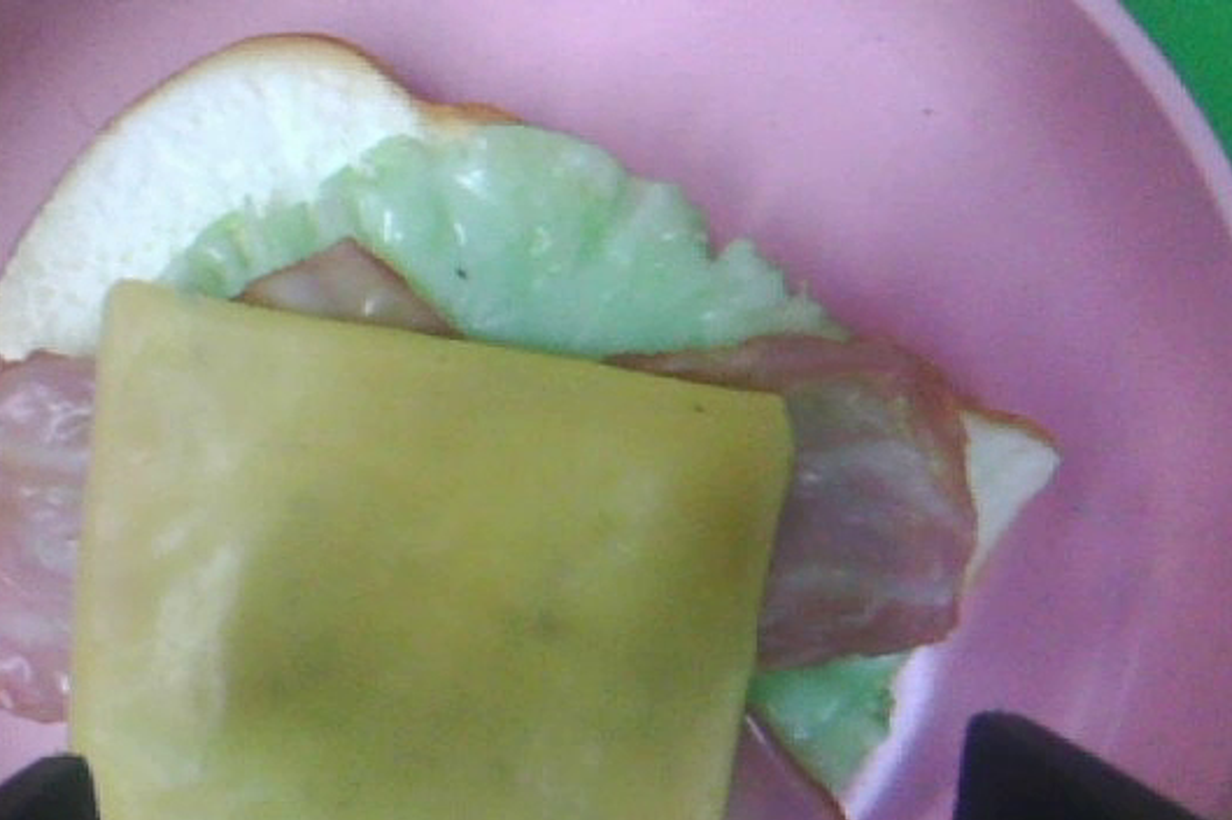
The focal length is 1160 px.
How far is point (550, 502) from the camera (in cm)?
13.3
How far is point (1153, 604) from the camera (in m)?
0.170
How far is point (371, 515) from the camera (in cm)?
13.4
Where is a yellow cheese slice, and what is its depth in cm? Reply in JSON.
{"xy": [420, 592], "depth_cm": 13.4}
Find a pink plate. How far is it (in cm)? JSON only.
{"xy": [988, 175], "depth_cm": 16.7}
